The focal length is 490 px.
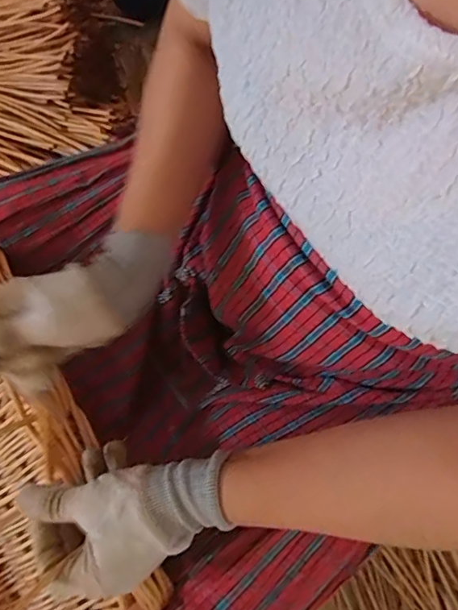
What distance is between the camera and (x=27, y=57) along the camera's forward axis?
0.782 metres

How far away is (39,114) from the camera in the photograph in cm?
81.0

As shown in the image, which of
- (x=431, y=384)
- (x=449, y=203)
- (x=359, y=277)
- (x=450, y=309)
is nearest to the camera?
(x=449, y=203)

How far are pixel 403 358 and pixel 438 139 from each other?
0.218 meters

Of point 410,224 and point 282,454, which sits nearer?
point 410,224

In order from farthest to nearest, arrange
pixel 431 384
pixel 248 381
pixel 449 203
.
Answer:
pixel 248 381
pixel 431 384
pixel 449 203

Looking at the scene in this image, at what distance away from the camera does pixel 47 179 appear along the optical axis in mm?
490

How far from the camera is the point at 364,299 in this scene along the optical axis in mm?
269

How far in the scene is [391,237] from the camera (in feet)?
0.752

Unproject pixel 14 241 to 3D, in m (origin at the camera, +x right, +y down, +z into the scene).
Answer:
(-0.215, -0.064, 0.474)

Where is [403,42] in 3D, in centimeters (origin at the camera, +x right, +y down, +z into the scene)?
(6.3, -9.6, 17.5)

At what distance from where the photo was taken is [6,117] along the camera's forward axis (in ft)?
2.687

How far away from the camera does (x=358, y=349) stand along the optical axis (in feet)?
1.262

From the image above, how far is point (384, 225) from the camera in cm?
23.0

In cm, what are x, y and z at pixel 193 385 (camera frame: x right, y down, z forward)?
(-4.1, 9.0, 56.1)

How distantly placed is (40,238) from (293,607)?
0.398 meters

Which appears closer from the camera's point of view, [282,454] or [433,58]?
[433,58]

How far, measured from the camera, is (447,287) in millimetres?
220

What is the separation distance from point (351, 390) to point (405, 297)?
197 mm

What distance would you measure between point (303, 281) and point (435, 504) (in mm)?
165

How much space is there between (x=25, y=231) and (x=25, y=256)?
25 mm

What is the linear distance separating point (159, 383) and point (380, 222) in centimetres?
40.5

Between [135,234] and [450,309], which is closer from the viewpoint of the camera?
[450,309]
